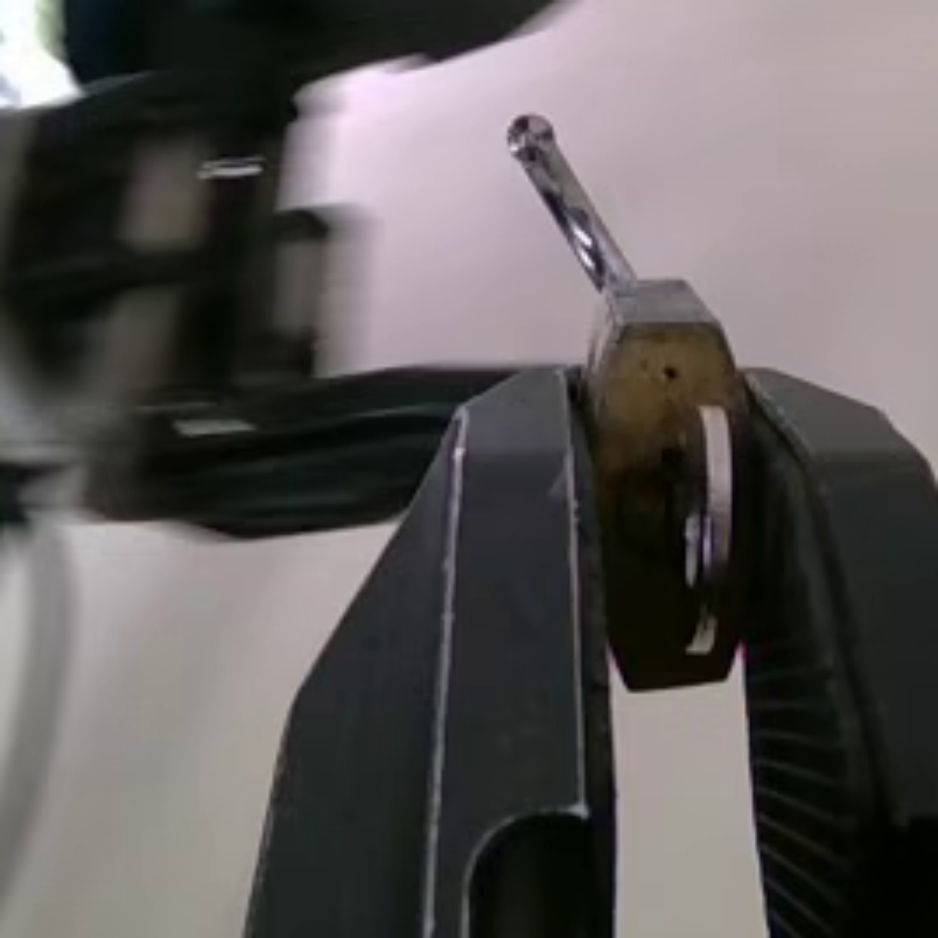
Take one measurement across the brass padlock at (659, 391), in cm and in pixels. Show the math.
Real span ≈ 1.1 cm
Edges: (581, 407), (743, 375)
Apparent span = sqrt((743 - 581)^2 + (407 - 375)^2) = 165 px
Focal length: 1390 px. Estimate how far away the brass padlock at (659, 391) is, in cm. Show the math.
Depth = focal length * real span / apparent span = 1390 * 1.1 / 165 = 9.3 cm
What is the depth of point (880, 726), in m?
0.063
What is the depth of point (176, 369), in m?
0.206
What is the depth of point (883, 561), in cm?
7.1
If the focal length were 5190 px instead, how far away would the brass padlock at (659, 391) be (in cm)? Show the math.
Depth = focal length * real span / apparent span = 5190 * 1.1 / 165 = 34.6 cm
